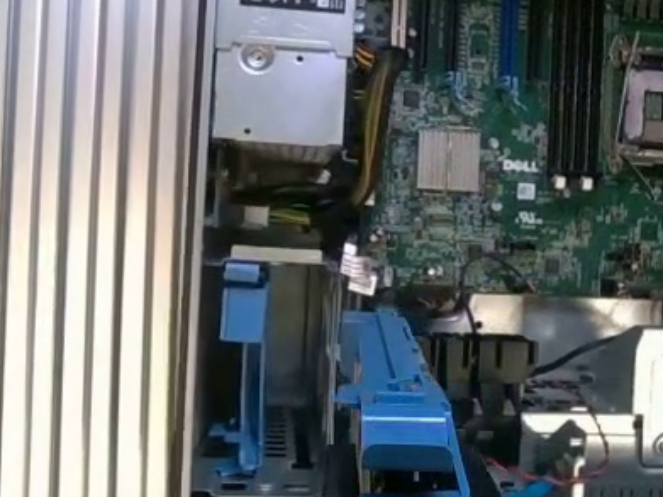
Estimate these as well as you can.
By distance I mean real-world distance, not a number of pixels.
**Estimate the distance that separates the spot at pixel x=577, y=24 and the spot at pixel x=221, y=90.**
29.7 centimeters.

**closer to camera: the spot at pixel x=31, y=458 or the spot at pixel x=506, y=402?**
The spot at pixel x=506, y=402.

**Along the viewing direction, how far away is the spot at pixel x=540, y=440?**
40.4 centimeters.

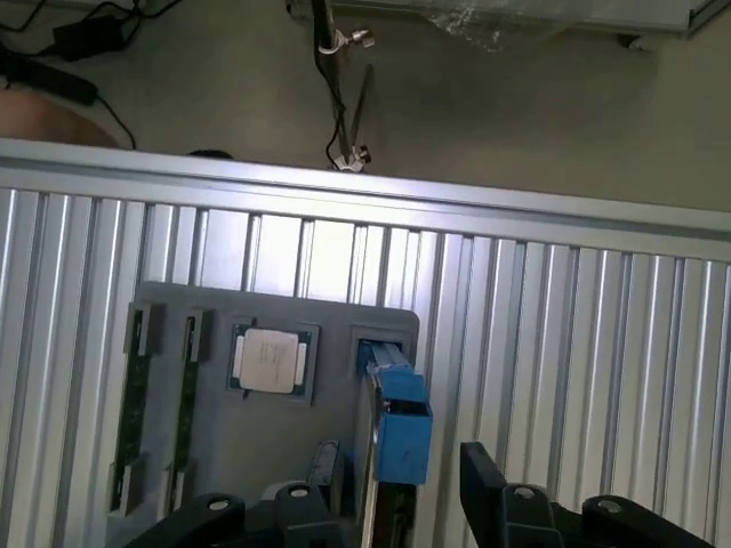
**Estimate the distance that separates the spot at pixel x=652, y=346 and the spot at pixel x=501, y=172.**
91.7 centimeters.

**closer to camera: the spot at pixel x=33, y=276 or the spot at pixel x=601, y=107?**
The spot at pixel x=33, y=276.

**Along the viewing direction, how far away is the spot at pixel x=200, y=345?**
30.2 centimeters.

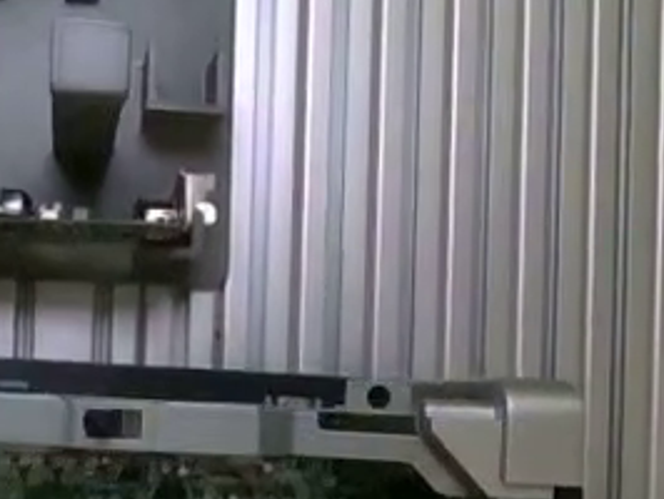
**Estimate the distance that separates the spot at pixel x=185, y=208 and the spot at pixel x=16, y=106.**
12.5 centimeters.

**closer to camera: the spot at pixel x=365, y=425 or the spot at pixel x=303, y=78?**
The spot at pixel x=365, y=425.

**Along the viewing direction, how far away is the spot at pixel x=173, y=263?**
49.5 centimeters.

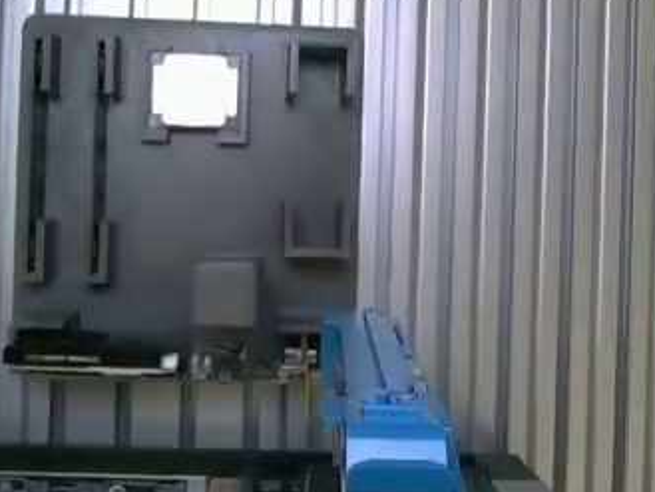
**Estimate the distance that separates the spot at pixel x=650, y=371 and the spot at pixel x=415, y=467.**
45.2 centimeters.

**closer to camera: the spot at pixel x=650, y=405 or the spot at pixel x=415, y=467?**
The spot at pixel x=415, y=467.

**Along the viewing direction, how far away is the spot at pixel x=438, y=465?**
11.5 centimeters.

